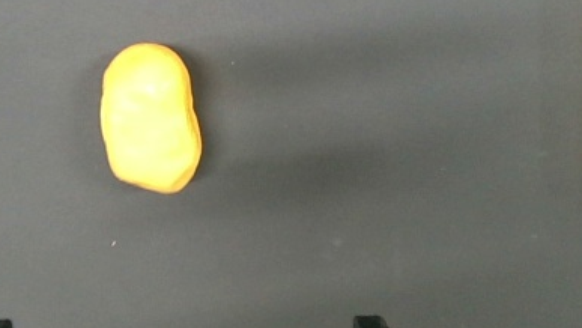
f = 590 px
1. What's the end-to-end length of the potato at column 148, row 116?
0.091 m
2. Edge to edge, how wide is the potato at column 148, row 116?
0.057 m
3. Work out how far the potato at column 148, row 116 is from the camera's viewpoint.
0.337 m
